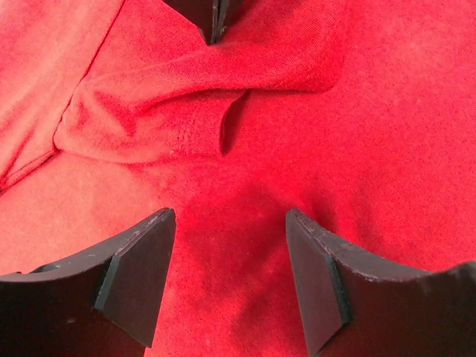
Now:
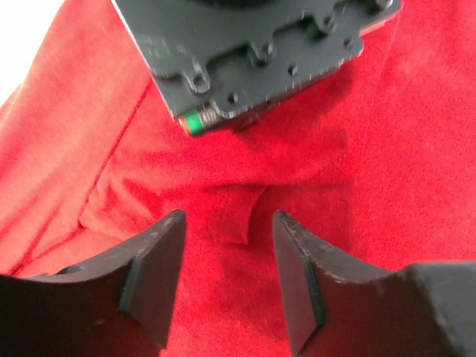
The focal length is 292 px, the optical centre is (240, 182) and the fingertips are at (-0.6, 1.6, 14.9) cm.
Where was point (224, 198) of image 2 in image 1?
[197, 106]
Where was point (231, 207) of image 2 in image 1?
[204, 116]
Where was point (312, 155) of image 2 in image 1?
[286, 55]
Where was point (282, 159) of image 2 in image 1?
[256, 62]
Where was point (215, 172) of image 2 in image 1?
[187, 77]
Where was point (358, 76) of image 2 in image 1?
out of view
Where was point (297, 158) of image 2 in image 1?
[272, 60]
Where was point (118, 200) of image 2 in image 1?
[91, 116]
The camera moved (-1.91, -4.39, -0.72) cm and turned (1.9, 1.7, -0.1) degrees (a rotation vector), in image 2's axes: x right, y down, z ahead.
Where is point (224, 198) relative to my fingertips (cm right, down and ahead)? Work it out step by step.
Same point in image 1: (197, 106)
Lens distortion: small
Without the rotation = (197, 106) rotated by (-1.9, -1.7, 0.1) degrees = (189, 116)
Shift in y = 116 - 198 = -82 px
Pixels from centre = 116 - 182 = -66 px
Depth = (focal length * move down - pixels from centre * move ahead) / shift = (292 * (-4.39) - (-66) * (-0.72)) / (-82) = (-1281.88 - 47.52) / (-82) = -1329.4 / (-82) = 16.2 cm
Right of the camera = (x - centre x) * depth / focal length = (224 - 240) * 16.2 / 292 = -0.9 cm
Down from the camera = (y - centre y) * depth / focal length = (198 - 182) * 16.2 / 292 = 0.9 cm
Offset = (right, down, depth) - fingertips = (-0.9, 0.9, 16.2) - (-0.6, 1.6, 14.9) = (-0.3, -0.7, 1.3) cm
Between the fingers? maybe
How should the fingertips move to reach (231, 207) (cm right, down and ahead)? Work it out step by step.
Same point in image 1: (204, 116)
Lens distortion: small
Without the rotation = (204, 116) rotated by (-1.9, -1.7, 0.1) degrees = (196, 126)
Shift in y = 126 - 207 = -81 px
Pixels from centre = 126 - 182 = -56 px
Depth = (focal length * move down - pixels from centre * move ahead) / shift = (292 * (-4.39) - (-56) * (-0.72)) / (-81) = (-1281.88 - 40.32) / (-81) = -1322.2 / (-81) = 16.3 cm
Right of the camera = (x - centre x) * depth / focal length = (231 - 240) * 16.3 / 292 = -0.5 cm
Down from the camera = (y - centre y) * depth / focal length = (207 - 182) * 16.3 / 292 = 1.4 cm
Offset = (right, down, depth) - fingertips = (-0.5, 1.4, 16.3) - (-0.6, 1.6, 14.9) = (0.1, -0.2, 1.4) cm
Between the fingers? maybe
